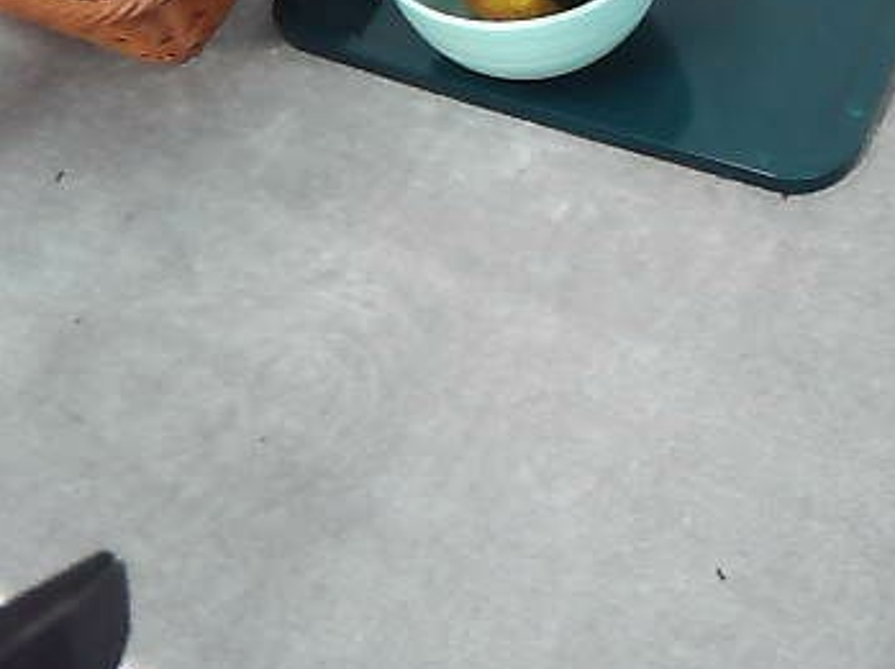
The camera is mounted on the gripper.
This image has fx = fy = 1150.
**Question:** Is the dark teal plate located at (791,34) within 4 centimeters of the gripper's line of approach?
**Answer:** No.

**Question:** In gripper-forward terms, how far away is the dark teal plate located at (791,34) from the tips?
**Answer:** Approximately 37.4 centimeters.

**Question:** how far to strafe and how far to raise or lower to aim at the teal bowl located at (478,34)
**Answer:** 2.7 centimeters left, 1.3 centimeters up.

